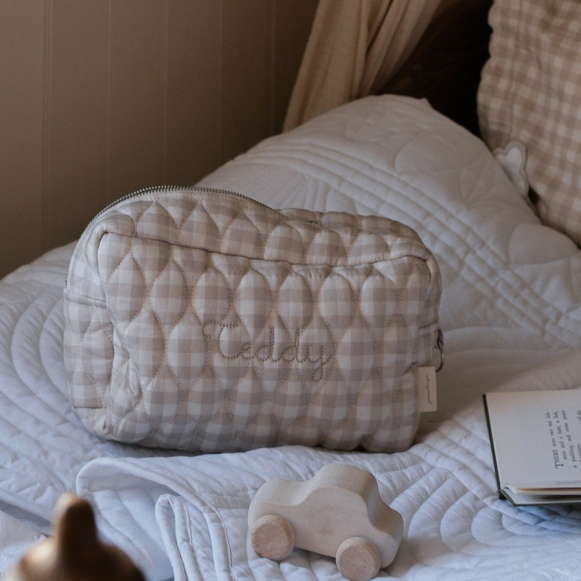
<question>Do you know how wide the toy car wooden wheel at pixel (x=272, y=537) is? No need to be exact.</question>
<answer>Looks like 3cm.</answer>
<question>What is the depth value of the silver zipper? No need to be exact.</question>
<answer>82cm or so.</answer>
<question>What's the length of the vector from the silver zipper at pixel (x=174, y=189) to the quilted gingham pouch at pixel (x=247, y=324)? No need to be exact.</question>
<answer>Around 11cm, point to point.</answer>
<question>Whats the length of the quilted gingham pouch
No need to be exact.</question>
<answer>I'd say 25cm.</answer>
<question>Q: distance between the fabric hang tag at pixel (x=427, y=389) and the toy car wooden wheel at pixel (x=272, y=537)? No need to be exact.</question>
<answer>21cm or so.</answer>
